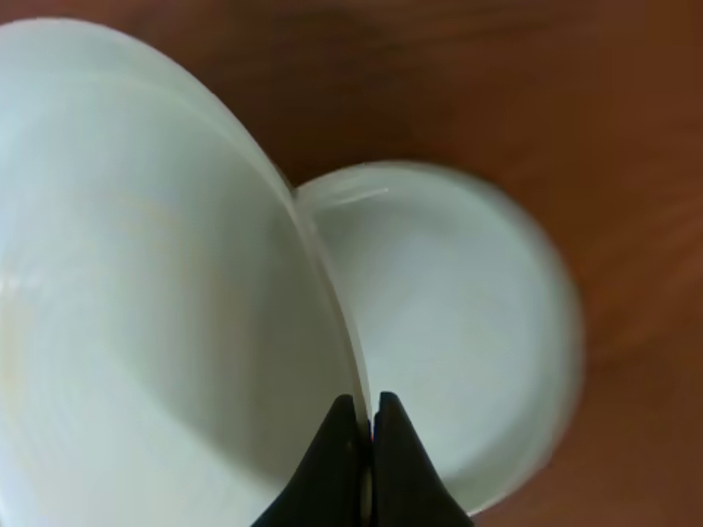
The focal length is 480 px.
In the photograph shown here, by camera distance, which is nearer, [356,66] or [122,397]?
[122,397]

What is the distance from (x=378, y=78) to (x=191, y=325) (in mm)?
219

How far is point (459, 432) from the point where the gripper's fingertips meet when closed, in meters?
0.17

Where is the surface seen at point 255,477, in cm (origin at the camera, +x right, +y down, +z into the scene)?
(-2.3, 5.1, 11.3)

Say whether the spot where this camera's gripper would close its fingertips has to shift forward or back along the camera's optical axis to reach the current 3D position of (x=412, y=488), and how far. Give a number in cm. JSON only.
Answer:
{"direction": "back", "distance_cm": 3.1}

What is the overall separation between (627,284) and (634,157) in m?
0.07

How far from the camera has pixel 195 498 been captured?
4.64 inches

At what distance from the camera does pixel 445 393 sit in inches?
9.90

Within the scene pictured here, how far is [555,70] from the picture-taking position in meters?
0.28

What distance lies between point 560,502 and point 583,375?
0.219 ft

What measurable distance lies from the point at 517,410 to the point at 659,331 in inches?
3.56

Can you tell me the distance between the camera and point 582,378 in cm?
25.2

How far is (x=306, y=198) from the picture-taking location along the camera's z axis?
0.26 metres

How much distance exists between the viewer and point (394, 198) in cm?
26.2

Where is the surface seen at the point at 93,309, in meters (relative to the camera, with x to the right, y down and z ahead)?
(-0.064, 0.011, 0.118)

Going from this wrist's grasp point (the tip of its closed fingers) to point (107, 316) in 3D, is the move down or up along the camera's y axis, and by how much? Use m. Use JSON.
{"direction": "up", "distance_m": 0.021}

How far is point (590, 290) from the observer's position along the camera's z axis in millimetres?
259

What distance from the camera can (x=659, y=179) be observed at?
0.27 metres

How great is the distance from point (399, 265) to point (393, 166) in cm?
5.6

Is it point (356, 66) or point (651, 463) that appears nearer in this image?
point (651, 463)

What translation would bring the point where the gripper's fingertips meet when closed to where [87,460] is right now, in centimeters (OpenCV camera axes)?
(-7.0, 1.7, 2.9)

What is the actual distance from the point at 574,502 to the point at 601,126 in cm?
20.8

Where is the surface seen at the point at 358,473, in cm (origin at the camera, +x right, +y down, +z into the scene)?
(0.1, 2.9, 6.7)

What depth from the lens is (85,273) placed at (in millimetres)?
117

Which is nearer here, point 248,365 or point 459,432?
point 248,365

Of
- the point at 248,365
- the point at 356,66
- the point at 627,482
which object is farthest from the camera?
the point at 356,66

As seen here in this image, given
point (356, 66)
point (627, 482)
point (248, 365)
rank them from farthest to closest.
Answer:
point (356, 66), point (627, 482), point (248, 365)
